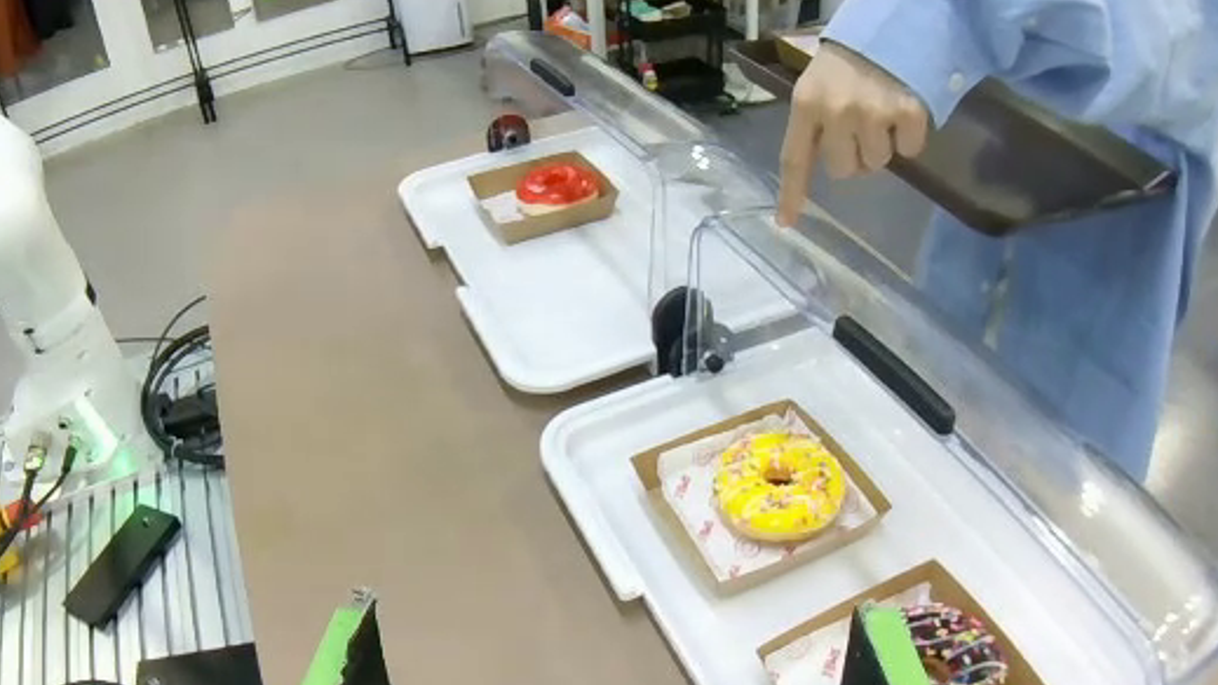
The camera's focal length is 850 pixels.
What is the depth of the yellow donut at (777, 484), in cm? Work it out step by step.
True span: about 9.2 cm
Edges: (714, 487), (843, 487)
Apparent span = 843 - 714 = 129 px
Depth = focal length * true span / apparent span = 850 * 9.2 / 129 = 60.6 cm
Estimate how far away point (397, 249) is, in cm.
91.8
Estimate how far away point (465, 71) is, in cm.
391.1
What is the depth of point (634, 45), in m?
3.291
